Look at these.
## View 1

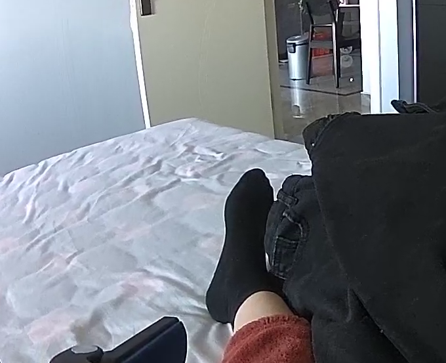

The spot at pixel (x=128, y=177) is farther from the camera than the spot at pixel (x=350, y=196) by 0.74 meters.
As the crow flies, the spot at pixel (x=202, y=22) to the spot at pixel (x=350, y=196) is 2.12 meters.
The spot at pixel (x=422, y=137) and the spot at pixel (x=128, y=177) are 0.84 meters apart.
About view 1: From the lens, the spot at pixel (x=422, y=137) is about 0.38 meters away.
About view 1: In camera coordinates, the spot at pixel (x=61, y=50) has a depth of 2.05 meters.
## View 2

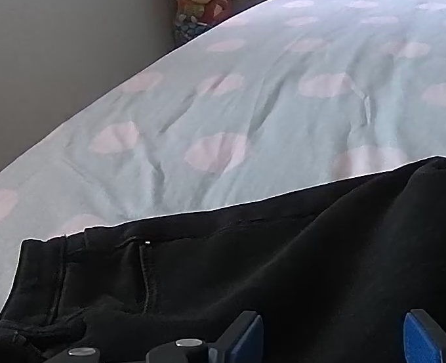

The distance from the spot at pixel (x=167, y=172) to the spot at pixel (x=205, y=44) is 0.44 meters.
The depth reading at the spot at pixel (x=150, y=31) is 1.91 meters.
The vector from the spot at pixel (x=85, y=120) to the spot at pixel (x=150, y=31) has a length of 1.40 meters.
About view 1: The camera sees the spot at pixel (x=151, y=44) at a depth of 2.20 meters.
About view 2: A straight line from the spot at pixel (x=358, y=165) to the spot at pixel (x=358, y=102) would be 0.13 meters long.
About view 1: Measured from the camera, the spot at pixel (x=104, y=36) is 2.13 meters away.
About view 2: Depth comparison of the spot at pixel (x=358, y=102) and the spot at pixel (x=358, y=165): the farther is the spot at pixel (x=358, y=102).
